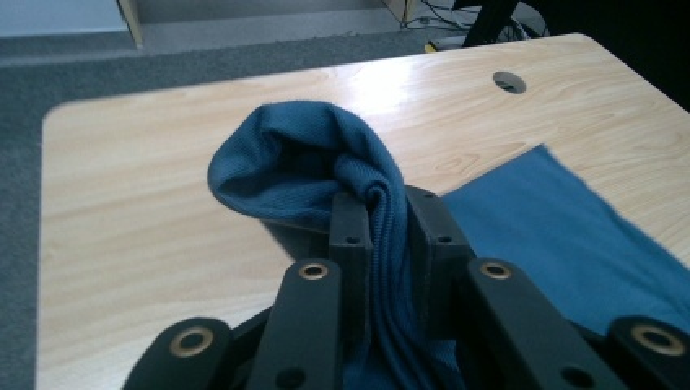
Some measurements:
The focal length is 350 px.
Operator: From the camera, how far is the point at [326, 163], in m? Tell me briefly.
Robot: Maybe 0.115 metres.
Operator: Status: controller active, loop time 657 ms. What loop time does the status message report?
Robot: The reported loop time is 657 ms.
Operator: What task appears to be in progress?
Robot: The gripper appears to be manipulating a piece of cloth.
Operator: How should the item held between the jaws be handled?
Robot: It should be gripped firmly but gently, as it is soft and flexible and could snag or stretch.
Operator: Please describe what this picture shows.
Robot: A dark gripper holds a bunched piece of blue fabric above a light wood-grain table, with more blue fabric lying on the table to the right.
